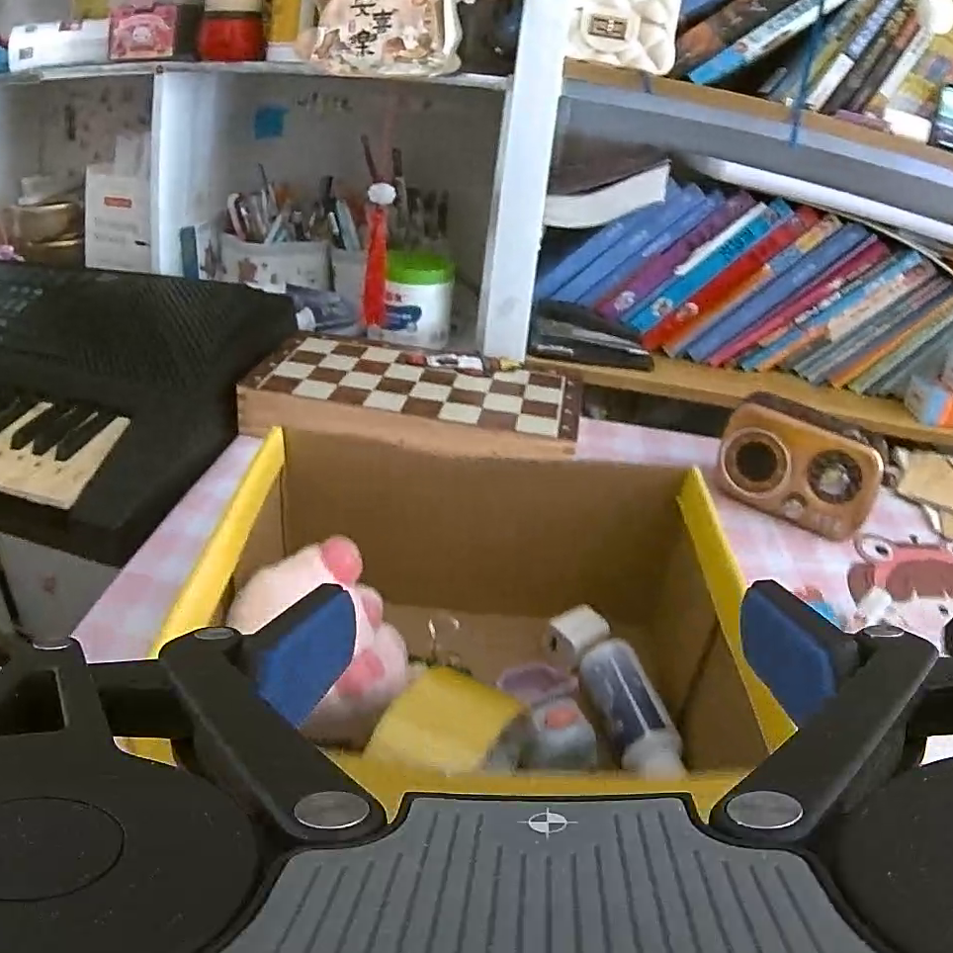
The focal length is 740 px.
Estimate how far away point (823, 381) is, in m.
0.80
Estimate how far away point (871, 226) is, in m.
0.72
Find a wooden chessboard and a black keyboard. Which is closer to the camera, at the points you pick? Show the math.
Wooden chessboard: pixel (331, 387), depth: about 59.9 cm
Black keyboard: pixel (56, 408), depth: about 53.9 cm
Compare the depths: 53.9 < 59.9
Answer: black keyboard
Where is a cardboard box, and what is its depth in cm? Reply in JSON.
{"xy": [485, 543], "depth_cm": 42.1}
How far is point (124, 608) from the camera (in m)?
0.39
